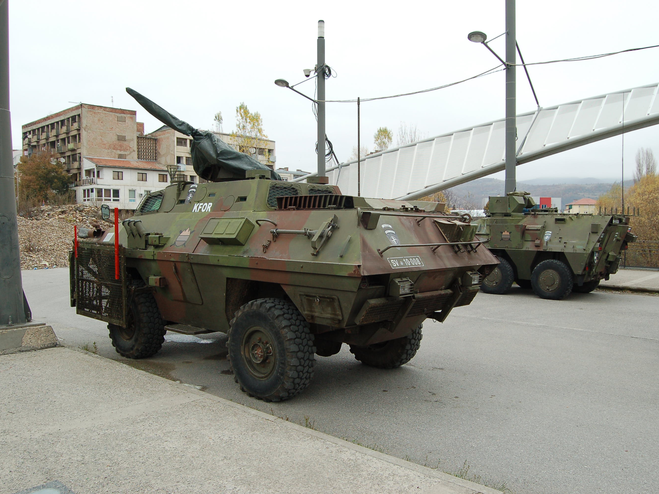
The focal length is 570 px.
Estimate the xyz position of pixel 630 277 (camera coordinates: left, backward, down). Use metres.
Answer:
(-8.30, -15.39, 0.85)

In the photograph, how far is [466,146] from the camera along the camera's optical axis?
20.9m

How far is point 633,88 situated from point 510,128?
8167 millimetres

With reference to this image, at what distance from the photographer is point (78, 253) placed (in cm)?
717

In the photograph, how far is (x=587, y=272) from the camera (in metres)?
11.7

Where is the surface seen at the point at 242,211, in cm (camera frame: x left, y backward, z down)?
(92, -601, -37)

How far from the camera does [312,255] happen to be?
484cm

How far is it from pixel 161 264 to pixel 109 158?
2126 inches

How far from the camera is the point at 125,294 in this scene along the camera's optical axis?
645 centimetres

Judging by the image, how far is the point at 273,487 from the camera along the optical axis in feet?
10.5

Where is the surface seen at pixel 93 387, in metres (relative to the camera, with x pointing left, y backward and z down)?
(2.07, -5.03, 1.23)

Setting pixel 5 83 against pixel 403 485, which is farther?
pixel 5 83

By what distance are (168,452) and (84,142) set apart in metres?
57.7

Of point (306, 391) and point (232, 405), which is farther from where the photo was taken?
point (306, 391)

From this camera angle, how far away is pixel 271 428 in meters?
4.09

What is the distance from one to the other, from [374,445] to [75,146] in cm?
6136

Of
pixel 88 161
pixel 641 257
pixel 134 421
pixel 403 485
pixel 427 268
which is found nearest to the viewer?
pixel 403 485

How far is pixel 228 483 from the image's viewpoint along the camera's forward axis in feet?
10.7

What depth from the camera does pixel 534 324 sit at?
9252 millimetres

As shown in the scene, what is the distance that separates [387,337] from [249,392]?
139cm

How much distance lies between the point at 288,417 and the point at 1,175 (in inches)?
169

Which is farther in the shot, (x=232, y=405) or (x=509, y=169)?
(x=509, y=169)

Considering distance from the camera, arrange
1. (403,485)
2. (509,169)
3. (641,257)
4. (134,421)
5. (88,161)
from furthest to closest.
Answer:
(88,161) → (641,257) → (509,169) → (134,421) → (403,485)
